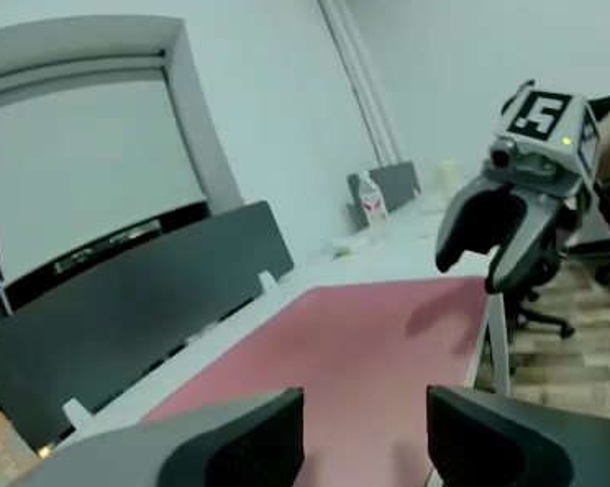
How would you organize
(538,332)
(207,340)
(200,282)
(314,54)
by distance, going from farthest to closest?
(314,54), (538,332), (200,282), (207,340)

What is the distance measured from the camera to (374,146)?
1.498 meters

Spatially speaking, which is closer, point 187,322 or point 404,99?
point 187,322

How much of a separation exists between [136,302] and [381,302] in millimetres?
498

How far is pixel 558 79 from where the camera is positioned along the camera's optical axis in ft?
2.798

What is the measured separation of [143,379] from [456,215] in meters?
0.644

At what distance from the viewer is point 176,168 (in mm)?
862

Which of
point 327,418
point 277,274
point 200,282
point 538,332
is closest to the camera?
point 327,418

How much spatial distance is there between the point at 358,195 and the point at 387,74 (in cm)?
115.3

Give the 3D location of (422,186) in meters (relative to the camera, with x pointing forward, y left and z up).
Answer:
(1.624, -0.821, 0.430)

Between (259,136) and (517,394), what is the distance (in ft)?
4.584

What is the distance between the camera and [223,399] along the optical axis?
11.38 inches

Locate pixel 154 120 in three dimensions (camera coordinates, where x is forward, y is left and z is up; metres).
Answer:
(0.827, 0.553, 0.443)

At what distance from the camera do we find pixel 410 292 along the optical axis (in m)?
0.353

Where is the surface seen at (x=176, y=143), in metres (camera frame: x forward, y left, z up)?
(0.874, 0.479, 0.367)

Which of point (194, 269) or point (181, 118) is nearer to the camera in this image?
point (194, 269)

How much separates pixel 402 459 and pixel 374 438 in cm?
3.1

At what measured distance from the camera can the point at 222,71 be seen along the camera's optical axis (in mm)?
810

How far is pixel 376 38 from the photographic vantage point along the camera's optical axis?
1.481 metres

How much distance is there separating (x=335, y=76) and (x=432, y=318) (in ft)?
5.000

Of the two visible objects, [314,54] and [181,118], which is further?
[314,54]

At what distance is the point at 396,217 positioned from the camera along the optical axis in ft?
3.435

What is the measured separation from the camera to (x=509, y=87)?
106.9 centimetres
